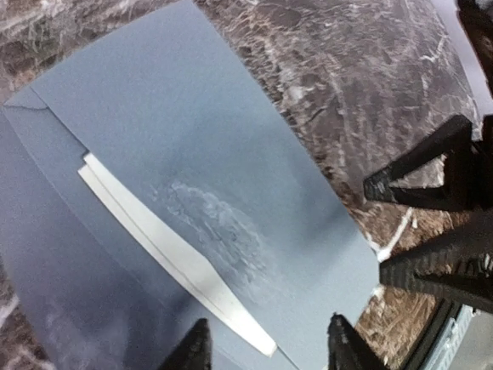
### Which side of the jaws is the marble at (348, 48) on in the picture, left or right?
Right.

### As seen in the frame, on which horizontal side of the grey envelope are the fingertips?
Right.

### Toward the marble: does the grey envelope go closer to the camera or farther from the camera?
Farther.

